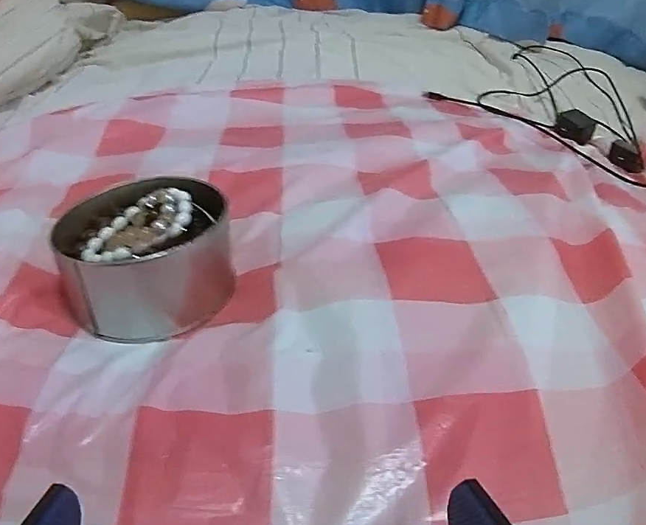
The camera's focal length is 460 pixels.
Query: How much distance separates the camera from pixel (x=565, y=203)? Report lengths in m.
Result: 0.304
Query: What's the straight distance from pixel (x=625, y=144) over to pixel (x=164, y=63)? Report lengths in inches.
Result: 27.0
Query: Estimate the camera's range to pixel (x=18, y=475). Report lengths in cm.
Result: 13.6
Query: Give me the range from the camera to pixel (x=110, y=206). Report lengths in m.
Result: 0.258
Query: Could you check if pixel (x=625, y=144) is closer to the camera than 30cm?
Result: Nope
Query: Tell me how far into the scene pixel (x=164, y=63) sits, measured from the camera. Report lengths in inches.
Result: 26.0
